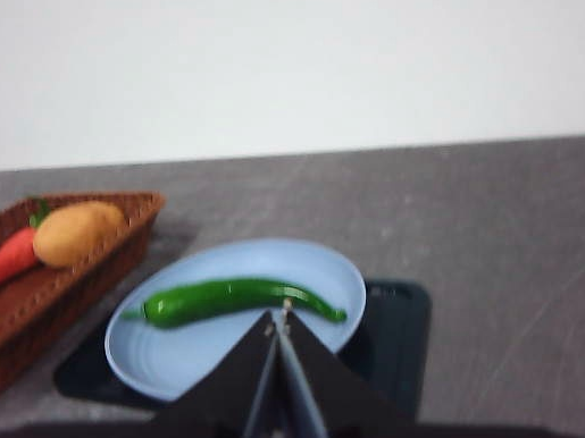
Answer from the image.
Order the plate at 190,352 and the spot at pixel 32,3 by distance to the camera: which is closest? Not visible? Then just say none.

the plate at 190,352

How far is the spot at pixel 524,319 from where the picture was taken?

14.8 in

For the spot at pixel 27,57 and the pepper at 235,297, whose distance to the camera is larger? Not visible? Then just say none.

the spot at pixel 27,57

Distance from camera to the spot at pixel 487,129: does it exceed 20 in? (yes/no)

yes

